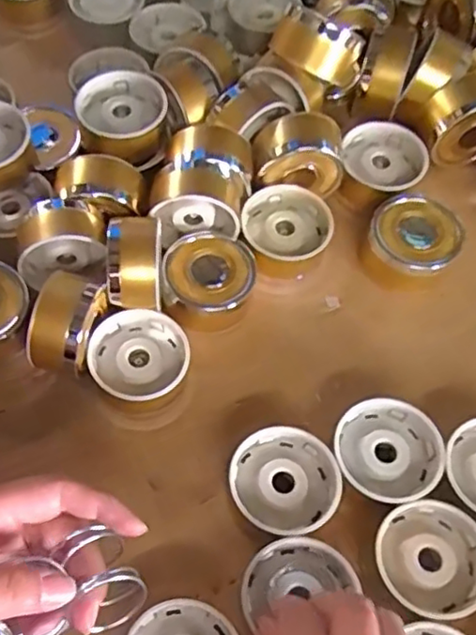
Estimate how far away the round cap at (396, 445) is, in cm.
40.4
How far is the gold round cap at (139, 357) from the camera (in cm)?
43.9
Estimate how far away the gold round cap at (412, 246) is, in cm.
47.0
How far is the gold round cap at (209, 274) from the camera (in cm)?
46.4
